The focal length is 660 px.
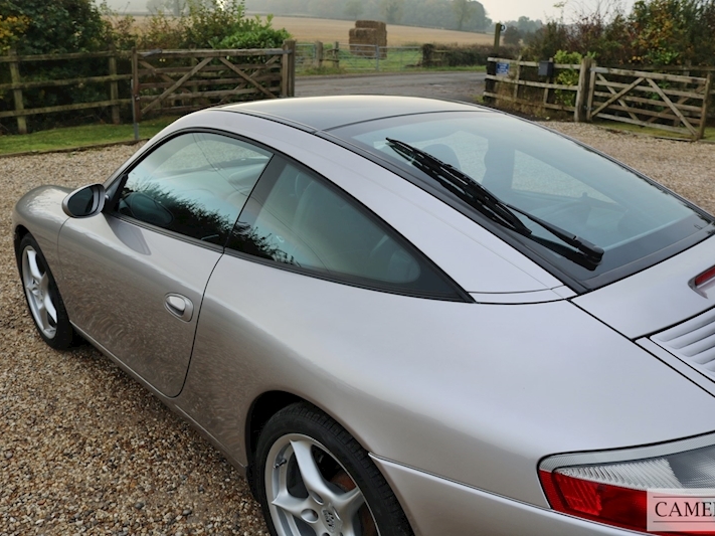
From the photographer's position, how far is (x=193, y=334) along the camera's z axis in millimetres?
2393

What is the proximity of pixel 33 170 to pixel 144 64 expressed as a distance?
3845mm

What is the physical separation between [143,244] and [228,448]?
3.02 feet

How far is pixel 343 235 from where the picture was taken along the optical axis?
2075 mm

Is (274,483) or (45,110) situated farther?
(45,110)

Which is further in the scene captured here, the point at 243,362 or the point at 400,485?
the point at 243,362

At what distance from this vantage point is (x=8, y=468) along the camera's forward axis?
2.90 meters

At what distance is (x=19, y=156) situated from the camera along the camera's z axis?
33.7 ft

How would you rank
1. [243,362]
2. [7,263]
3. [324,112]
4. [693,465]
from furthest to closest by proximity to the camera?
[7,263] → [324,112] → [243,362] → [693,465]

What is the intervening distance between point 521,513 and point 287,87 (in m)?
14.3

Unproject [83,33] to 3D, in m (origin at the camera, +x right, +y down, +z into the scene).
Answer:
(-5.61, -4.81, 13.59)

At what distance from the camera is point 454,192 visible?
208 centimetres

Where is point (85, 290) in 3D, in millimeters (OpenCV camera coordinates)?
(-1316, 107, 3211)

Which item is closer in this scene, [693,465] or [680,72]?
[693,465]

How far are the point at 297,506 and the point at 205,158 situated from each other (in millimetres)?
1480

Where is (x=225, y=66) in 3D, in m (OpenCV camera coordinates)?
(-2.79, -4.26, 13.99)

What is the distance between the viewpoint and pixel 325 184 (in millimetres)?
2187

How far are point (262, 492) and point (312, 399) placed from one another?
570 mm

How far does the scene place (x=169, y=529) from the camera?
252cm

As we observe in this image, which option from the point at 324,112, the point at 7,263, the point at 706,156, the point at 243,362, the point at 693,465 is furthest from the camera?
the point at 706,156

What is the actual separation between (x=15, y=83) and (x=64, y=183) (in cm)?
468

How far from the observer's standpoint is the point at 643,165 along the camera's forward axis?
413 inches

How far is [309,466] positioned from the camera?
201cm
